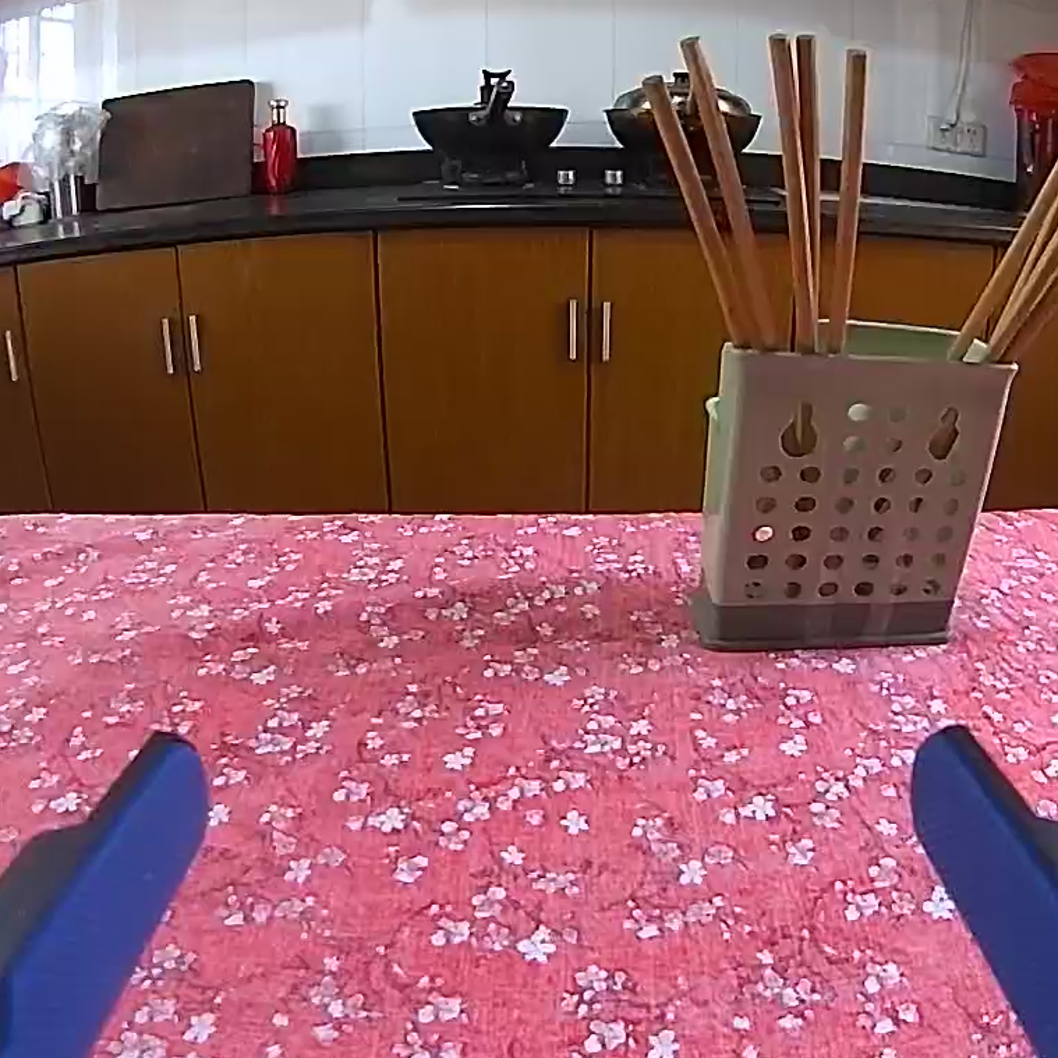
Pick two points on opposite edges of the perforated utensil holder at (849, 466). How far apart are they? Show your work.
True size ≈ 15.1 cm
Edges: (838, 646), (868, 324)
Size in the image = sqrt((868 - 838)^2 + (646 - 324)^2) = 323 px
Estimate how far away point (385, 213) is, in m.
1.401
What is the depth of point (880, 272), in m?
1.467
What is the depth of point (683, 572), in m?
0.453
